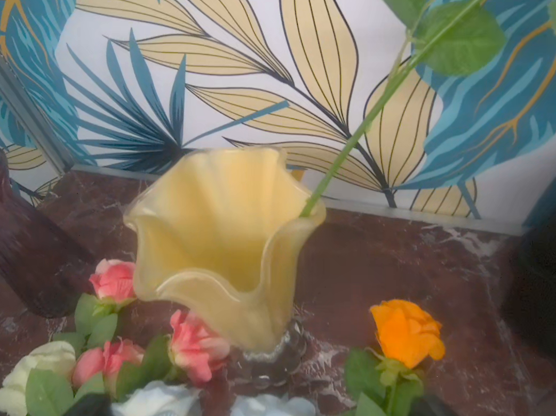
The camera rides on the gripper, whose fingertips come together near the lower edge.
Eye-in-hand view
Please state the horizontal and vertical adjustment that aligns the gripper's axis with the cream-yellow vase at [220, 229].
left: 4 centimetres / down: 8 centimetres
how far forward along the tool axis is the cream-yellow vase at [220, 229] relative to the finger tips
~23 centimetres
